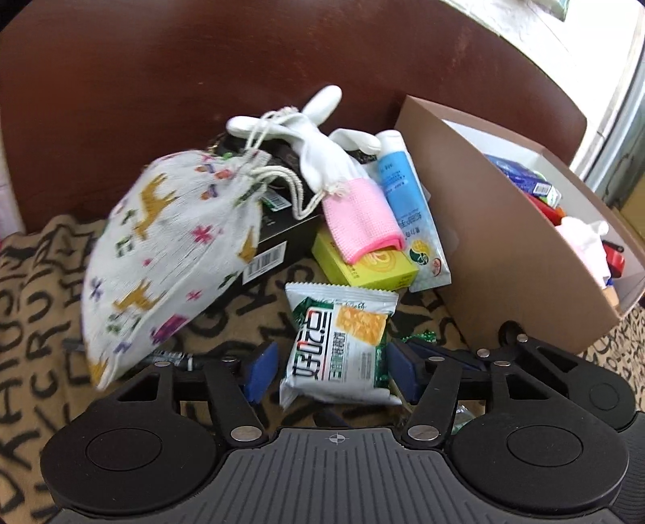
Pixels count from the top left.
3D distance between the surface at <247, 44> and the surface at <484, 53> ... 25.6 cm
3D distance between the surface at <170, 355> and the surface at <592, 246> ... 37.0 cm
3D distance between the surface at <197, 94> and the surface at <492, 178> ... 23.6 cm
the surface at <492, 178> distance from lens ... 18.4 cm
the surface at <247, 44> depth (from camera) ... 18.0 cm
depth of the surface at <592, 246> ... 22.1 cm
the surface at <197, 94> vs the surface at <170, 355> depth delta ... 4.2 cm
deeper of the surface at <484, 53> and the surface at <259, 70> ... the surface at <484, 53>
